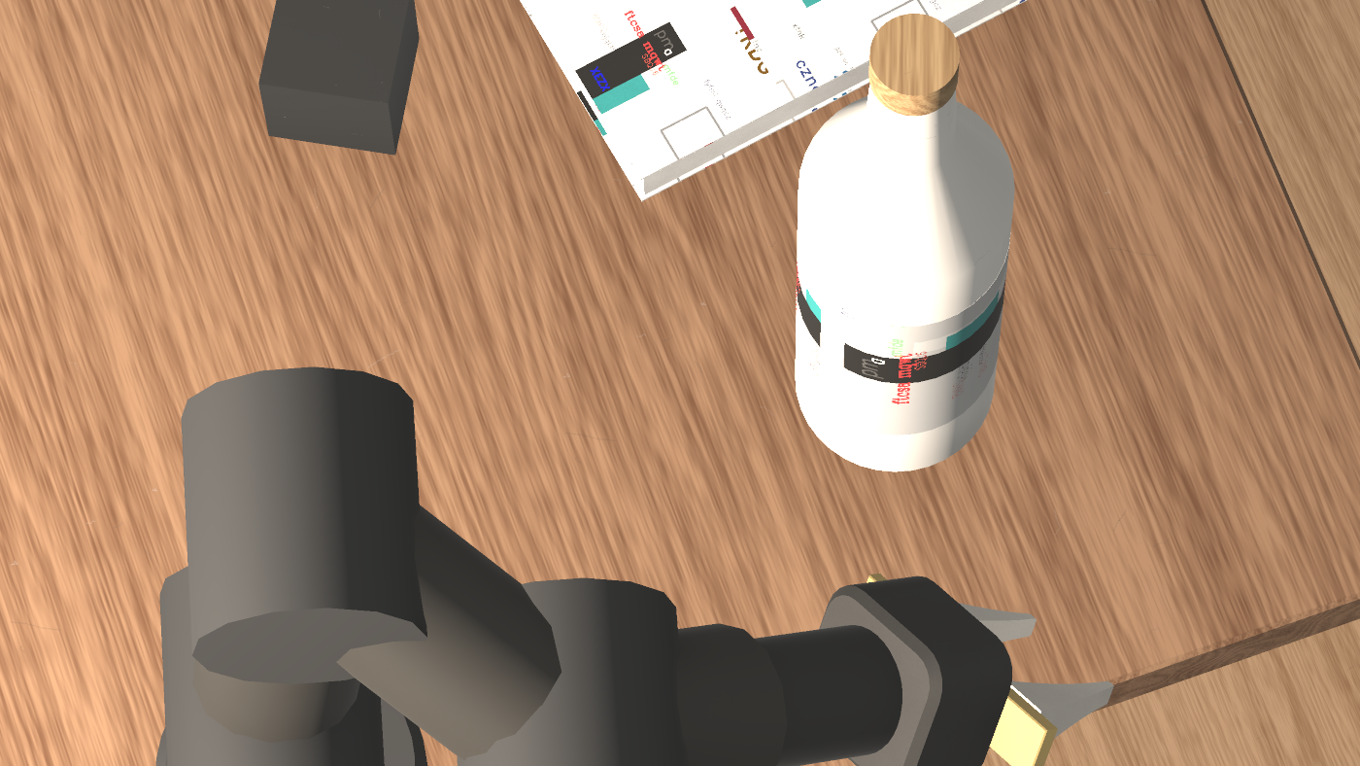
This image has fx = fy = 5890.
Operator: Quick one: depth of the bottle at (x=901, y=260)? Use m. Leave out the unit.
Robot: 2.04
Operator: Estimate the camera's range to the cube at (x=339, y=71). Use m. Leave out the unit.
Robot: 2.23
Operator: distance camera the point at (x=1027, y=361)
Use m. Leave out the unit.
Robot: 2.24
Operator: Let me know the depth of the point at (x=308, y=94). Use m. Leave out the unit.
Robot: 2.23
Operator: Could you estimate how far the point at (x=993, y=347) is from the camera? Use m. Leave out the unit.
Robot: 2.17
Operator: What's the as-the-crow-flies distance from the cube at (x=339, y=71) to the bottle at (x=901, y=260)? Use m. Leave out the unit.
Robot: 0.29
